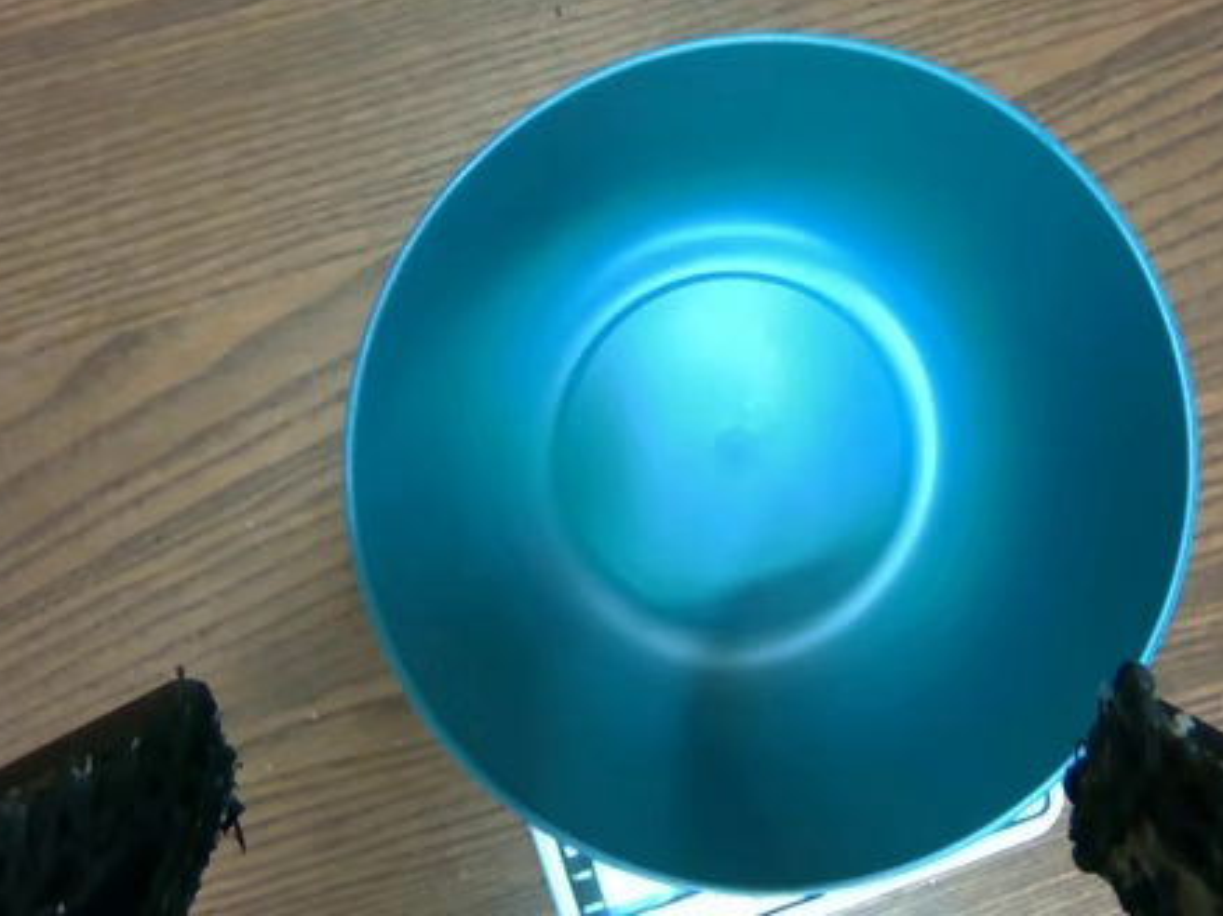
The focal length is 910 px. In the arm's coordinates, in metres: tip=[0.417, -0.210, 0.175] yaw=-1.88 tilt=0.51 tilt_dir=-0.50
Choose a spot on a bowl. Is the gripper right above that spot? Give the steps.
Bowl: at (772, 470)
Going straight down, the gripper lands at: (611, 568)
Gap right in the image ≈ 0.042 m
Gap up in the image ≈ 0.026 m
Image right, in the arm's axes = (cos(yaw), sin(yaw)) = (cos(-1.88), sin(-1.88)) = (-0.304, -0.953)
Image up, in the arm's axes = (-sin(yaw), cos(yaw)) = (0.953, -0.304)
Move = gap right × image right + gap up × image up = 0.042 × (-0.304, -0.953) + 0.026 × (0.953, -0.304) = (0.012, -0.048) m
New position = tip + move = (0.417, -0.210) + (0.012, -0.048) = (0.429, -0.258) m
Length of the move = √(0.012² + (-0.048)²) = 0.049 m
Lined up (within 0.02 m)? 0.049 ≥ 0.02, so no
